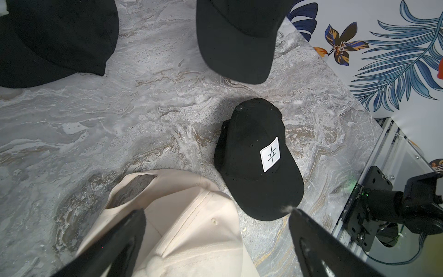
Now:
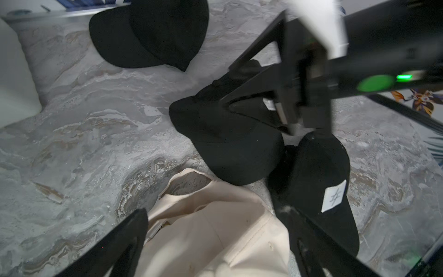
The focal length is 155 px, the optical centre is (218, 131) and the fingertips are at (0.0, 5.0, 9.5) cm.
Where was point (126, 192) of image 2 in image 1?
[62, 223]
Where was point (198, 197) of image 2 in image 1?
[143, 200]
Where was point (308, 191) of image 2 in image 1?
[244, 157]
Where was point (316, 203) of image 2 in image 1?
[256, 166]
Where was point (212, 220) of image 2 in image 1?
[153, 217]
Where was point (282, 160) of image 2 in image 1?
[220, 136]
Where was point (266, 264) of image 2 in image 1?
[208, 239]
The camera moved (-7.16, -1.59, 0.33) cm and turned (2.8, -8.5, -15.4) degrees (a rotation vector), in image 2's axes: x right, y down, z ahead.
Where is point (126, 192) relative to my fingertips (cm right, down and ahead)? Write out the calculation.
Match in image 1: (62, 223)
Lens distortion: small
With the camera's turn undone = (62, 223) rotated by (-2.8, 8.5, 15.4) degrees = (83, 183)
Disparity in x = 83 - 126 = -43 px
Pixels from centre = 83 - 218 = -135 px
Depth = (focal length × move right - pixels from centre × move ahead) / disparity = (155 × (-7.16) - (-135) × 0.33) / (-43) = (-1109.8 - (-44.55)) / (-43) = -1065.25 / (-43) = 24.8 cm
Right of the camera ≈ -14.6 cm
Down from the camera ≈ 9.3 cm
Offset = (right, down, depth) - fingertips = (-14.6, 9.3, 24.8) - (0.0, 5.0, 9.5) = (-14.6, 4.3, 15.3) cm
Between the fingers? no
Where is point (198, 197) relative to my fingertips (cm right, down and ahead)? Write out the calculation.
Match in image 1: (143, 200)
Lens distortion: small
With the camera's turn undone = (143, 200) rotated by (-2.8, 8.5, 15.4) degrees = (153, 186)
Disparity in x = 153 - 198 = -45 px
Pixels from centre = 153 - 218 = -65 px
Depth = (focal length × move right - pixels from centre × move ahead) / disparity = (155 × (-7.16) - (-65) × 0.33) / (-45) = (-1109.8 - (-21.45)) / (-45) = -1088.35 / (-45) = 24.2 cm
Right of the camera ≈ -3.1 cm
Down from the camera ≈ 9.8 cm
Offset = (right, down, depth) - fingertips = (-3.1, 9.8, 24.2) - (0.0, 5.0, 9.5) = (-3.1, 4.8, 14.7) cm
Between the fingers? no
